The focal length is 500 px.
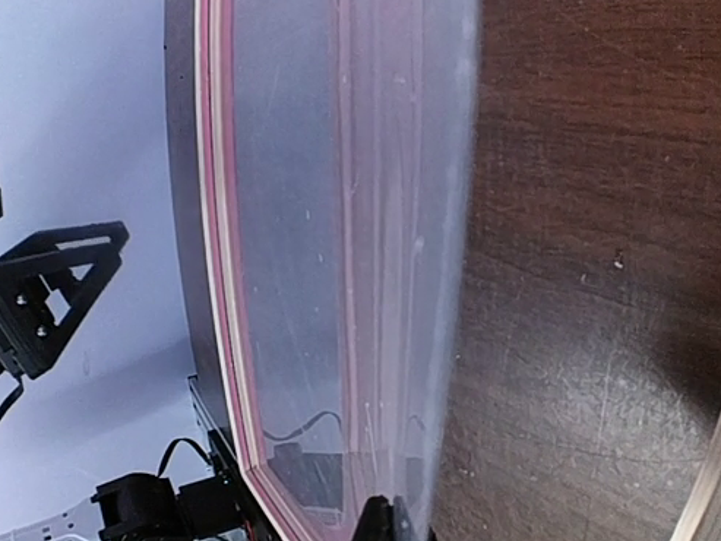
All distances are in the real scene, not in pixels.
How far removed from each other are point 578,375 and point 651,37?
3.06 inches

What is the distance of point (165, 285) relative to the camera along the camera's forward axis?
1.995ft

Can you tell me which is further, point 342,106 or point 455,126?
point 342,106

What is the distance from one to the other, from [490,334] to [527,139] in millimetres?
54

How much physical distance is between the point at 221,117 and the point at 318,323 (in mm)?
150

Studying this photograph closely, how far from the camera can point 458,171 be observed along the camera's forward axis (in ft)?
0.440

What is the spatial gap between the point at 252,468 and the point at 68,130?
433 mm

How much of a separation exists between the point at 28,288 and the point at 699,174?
0.304 meters

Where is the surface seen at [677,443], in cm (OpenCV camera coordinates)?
(6.8, 3.8, 8.7)

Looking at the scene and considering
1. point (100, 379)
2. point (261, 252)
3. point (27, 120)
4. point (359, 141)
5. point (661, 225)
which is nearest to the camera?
point (661, 225)

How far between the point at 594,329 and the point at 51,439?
2.293ft

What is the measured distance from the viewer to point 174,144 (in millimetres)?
478

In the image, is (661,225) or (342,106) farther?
(342,106)

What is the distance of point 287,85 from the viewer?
0.721 ft

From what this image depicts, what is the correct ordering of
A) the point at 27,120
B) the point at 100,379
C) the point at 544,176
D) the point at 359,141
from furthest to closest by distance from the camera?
1. the point at 100,379
2. the point at 27,120
3. the point at 359,141
4. the point at 544,176

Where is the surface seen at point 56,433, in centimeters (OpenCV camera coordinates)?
(-41.6, 22.4, 56.7)

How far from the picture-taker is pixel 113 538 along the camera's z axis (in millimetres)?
382

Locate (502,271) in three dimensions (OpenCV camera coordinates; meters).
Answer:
(0.037, 0.000, 0.127)

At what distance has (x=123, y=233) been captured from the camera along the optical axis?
1.151ft

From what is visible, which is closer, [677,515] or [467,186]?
[677,515]

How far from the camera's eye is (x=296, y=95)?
0.699ft

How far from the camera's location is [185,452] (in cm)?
66.4

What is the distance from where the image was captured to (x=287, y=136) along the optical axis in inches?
9.01
